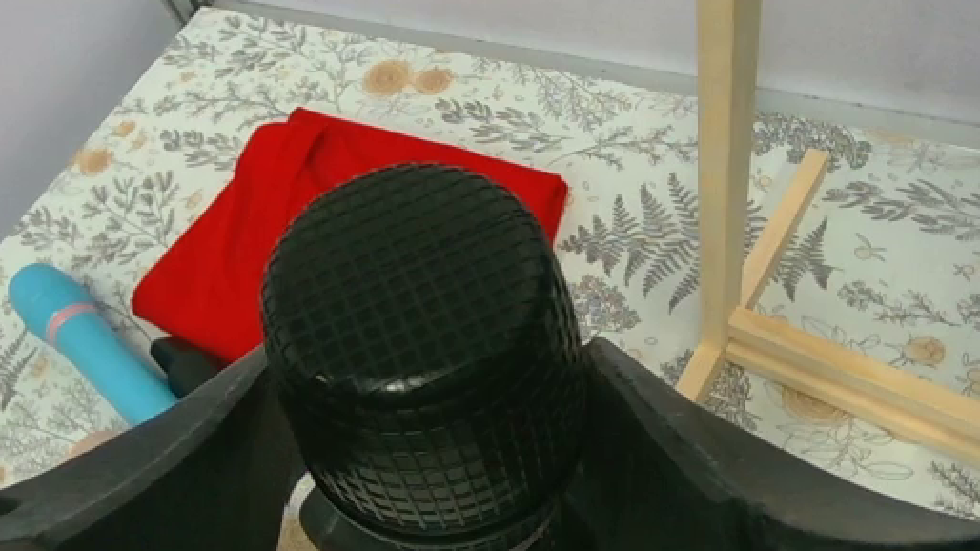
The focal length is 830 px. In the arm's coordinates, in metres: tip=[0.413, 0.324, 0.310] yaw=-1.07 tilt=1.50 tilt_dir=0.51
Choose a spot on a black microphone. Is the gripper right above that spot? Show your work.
Black microphone: at (422, 342)
Spot straight below the gripper: (434, 358)
Offset right in the picture ≈ 0.009 m
Offset up in the picture ≈ -0.017 m
Picture right, in the arm's axes = (cos(yaw), sin(yaw)) = (cos(-1.07), sin(-1.07)) = (0.480, -0.877)
Picture up, in the arm's axes = (-sin(yaw), cos(yaw)) = (0.877, 0.480)
Move = offset right × picture right + offset up × picture up = 0.009 × (0.480, -0.877) + (-0.017) × (0.877, 0.480) = (-0.011, -0.016) m
New position = tip + move = (0.413, 0.324) + (-0.011, -0.016) = (0.402, 0.308) m
Distance to move = √((-0.011)² + (-0.016)²) = 0.019 m
Lined up (within 0.02 m)? 0.019 < 0.02, so yes
